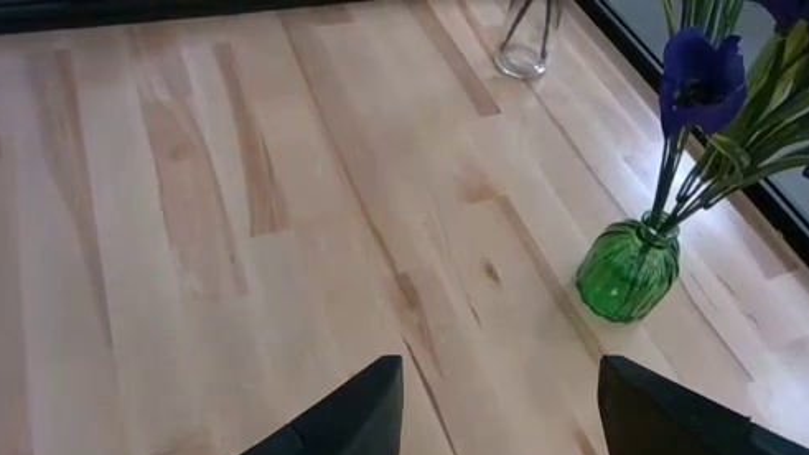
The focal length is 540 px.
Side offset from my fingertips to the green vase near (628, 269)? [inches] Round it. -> right: 4 in
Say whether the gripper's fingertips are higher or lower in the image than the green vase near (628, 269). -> lower
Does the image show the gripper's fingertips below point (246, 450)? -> no
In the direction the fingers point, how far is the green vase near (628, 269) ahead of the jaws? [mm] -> about 260 mm
